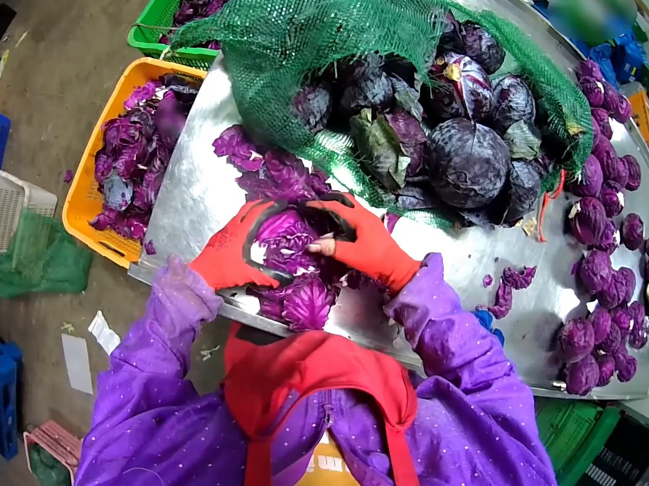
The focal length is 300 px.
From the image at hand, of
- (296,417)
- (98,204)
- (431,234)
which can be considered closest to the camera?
(296,417)

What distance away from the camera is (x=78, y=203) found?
2.146 ft

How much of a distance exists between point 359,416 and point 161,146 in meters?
0.77

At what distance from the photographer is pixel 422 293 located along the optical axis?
1.112 feet

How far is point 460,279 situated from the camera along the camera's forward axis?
55.0 centimetres

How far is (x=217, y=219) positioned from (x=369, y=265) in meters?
0.28

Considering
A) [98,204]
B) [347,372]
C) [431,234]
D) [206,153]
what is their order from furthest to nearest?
[98,204]
[431,234]
[206,153]
[347,372]

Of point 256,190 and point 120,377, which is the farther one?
point 256,190

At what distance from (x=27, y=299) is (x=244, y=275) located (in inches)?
62.74

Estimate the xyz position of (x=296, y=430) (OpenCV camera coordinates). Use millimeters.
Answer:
(-18, 160, 216)

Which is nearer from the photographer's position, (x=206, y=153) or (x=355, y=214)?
(x=355, y=214)

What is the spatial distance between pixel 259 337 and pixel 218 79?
489 mm

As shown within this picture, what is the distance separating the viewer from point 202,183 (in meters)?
0.49

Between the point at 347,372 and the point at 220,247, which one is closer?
the point at 347,372

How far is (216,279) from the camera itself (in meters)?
0.35

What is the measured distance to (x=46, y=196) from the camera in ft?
3.08

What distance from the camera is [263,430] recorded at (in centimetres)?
19.8

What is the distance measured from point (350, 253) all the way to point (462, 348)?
18.5cm

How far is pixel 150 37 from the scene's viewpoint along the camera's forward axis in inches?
24.29

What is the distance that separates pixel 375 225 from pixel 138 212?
2.375 feet

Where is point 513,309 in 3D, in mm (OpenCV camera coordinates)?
(443, 150, 572)

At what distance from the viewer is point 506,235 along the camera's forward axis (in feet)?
1.83

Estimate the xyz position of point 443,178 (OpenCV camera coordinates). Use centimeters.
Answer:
(19.1, -10.0, 43.5)
